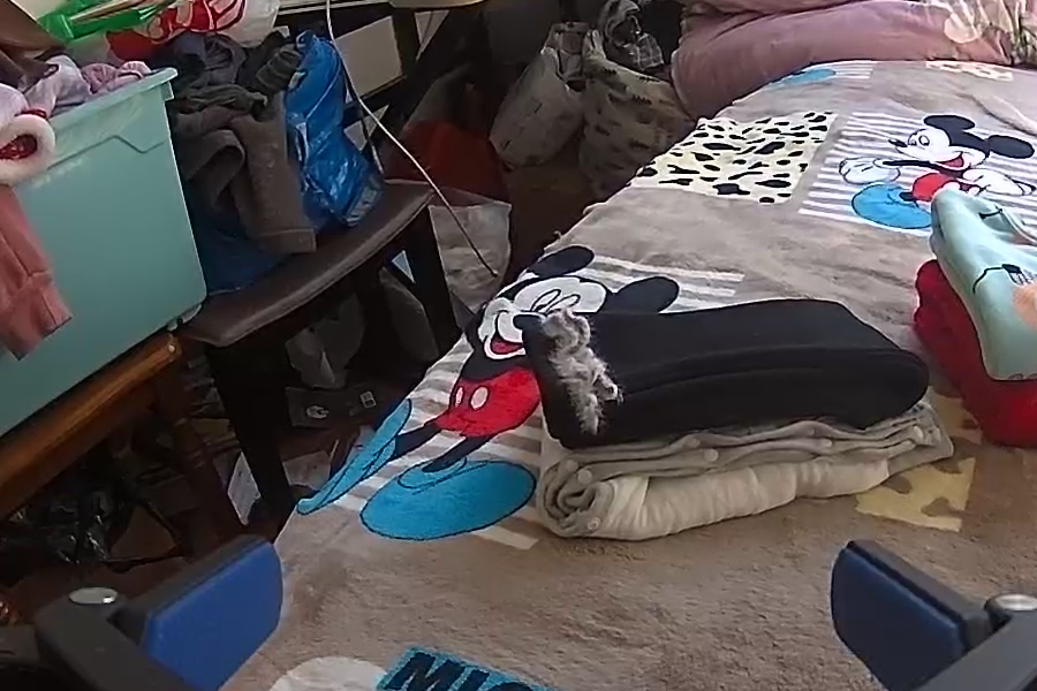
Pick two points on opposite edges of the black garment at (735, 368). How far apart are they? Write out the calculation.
Actual span ≈ 23.1 cm
Edge pixels: (539, 383), (917, 356)
Span in pixels = √((917 - 539)² + (383 - 356)²) = 379 px
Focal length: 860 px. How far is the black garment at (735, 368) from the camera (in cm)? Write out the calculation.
Distance from the camera = focal length × actual span / span in pixels = 860 × 23.1 / 379 = 52.4 cm
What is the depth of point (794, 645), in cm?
40.0
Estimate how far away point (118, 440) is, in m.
0.99
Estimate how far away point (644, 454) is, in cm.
48.5
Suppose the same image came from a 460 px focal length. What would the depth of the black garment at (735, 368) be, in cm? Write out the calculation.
Distance from the camera = focal length × actual span / span in pixels = 460 × 23.1 / 379 = 28.0 cm
